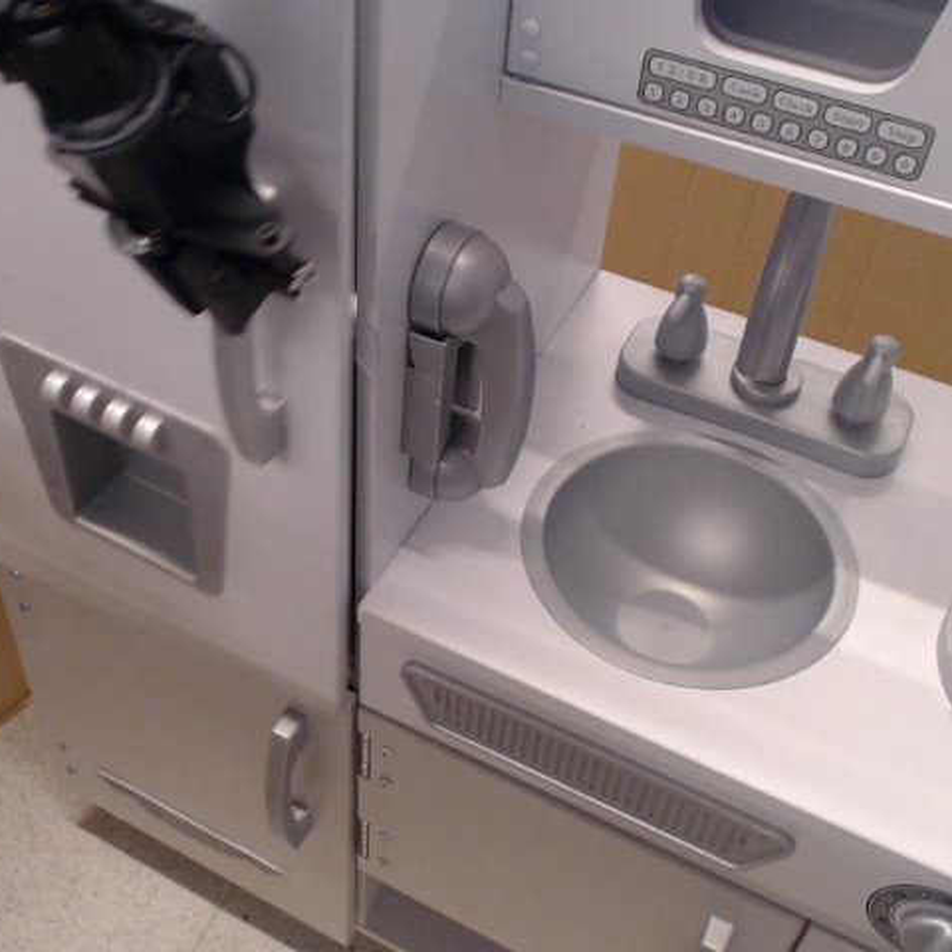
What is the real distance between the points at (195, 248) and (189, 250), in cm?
0.2
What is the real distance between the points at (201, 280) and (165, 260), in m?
0.032
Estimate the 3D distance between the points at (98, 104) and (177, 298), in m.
0.106
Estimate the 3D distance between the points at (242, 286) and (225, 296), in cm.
2.3
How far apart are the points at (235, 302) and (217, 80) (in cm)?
8.4
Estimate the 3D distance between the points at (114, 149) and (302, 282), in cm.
7.5
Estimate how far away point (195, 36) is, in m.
0.352
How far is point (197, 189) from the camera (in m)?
0.381
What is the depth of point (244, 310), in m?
0.433
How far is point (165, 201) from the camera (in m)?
0.372
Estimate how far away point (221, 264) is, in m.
0.394
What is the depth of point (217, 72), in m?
0.365
